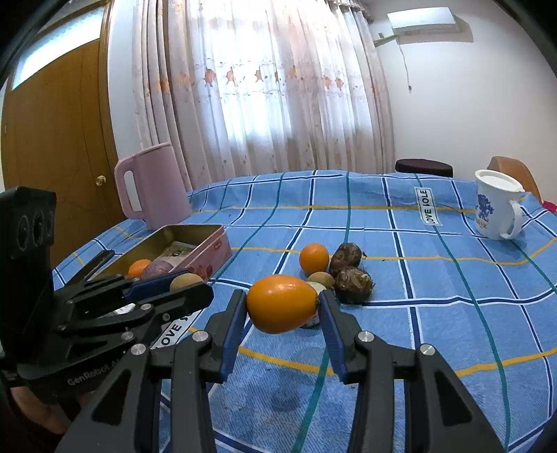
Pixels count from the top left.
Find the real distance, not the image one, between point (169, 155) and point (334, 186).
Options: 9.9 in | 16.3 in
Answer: 16.3 in
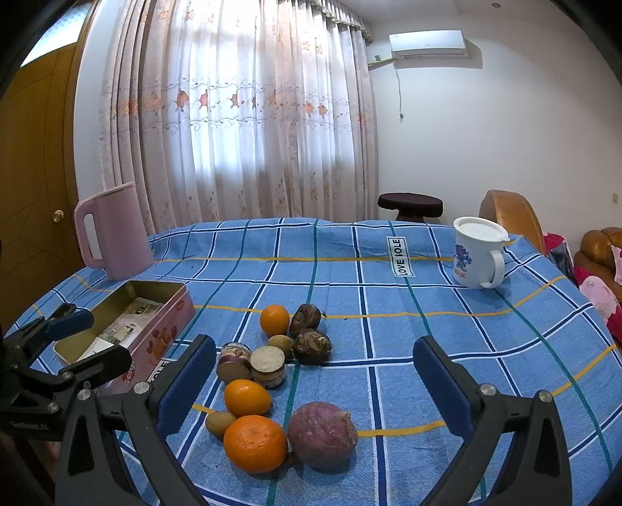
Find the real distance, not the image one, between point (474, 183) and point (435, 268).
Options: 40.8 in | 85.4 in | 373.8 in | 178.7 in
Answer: 85.4 in
